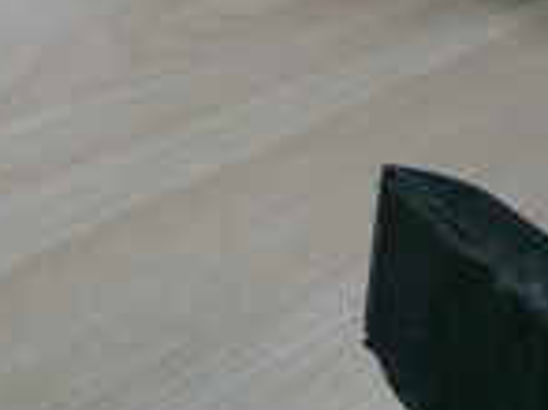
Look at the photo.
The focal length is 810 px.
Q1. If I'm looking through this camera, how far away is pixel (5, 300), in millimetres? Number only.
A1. 164

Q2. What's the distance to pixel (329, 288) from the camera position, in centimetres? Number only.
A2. 18.2

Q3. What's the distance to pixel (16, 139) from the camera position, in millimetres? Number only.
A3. 206

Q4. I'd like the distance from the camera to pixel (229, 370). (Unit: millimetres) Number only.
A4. 160

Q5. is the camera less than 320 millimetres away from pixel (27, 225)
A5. Yes

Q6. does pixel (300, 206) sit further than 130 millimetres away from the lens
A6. Yes

